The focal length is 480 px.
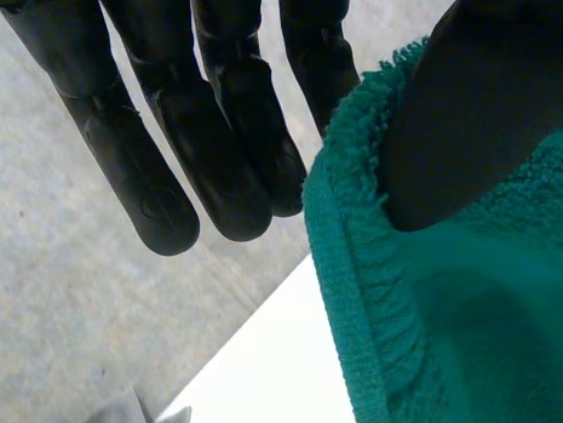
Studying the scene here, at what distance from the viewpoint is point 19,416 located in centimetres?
58.1

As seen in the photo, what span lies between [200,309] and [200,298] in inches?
0.63

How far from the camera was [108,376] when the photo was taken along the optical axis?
0.628m

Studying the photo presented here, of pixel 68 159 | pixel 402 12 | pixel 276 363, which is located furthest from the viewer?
pixel 402 12

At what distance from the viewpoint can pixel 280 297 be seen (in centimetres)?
69.6

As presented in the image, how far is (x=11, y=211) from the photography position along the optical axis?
1.967ft

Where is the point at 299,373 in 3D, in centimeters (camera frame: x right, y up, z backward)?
(1.9, -16.8, -48.1)

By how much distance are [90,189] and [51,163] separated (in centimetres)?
5.6

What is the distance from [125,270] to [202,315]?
12.7 centimetres

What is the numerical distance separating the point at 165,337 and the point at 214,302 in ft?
0.282

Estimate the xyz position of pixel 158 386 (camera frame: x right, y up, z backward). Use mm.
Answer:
(-173, -244, -653)

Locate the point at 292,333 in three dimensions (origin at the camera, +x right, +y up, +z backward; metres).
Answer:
(0.013, -0.149, -0.569)

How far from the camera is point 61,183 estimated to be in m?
0.626

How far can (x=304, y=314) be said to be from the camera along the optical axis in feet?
1.934

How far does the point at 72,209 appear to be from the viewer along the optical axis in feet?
2.064

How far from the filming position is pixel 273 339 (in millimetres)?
592

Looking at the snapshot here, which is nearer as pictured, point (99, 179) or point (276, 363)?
point (276, 363)

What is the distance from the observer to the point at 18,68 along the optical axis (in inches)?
24.36

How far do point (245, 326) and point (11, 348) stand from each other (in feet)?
0.993

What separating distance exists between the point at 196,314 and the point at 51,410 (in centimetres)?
22.0

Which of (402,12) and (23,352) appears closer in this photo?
(23,352)

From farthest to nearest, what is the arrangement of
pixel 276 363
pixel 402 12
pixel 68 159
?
1. pixel 402 12
2. pixel 68 159
3. pixel 276 363

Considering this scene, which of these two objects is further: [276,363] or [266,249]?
[266,249]
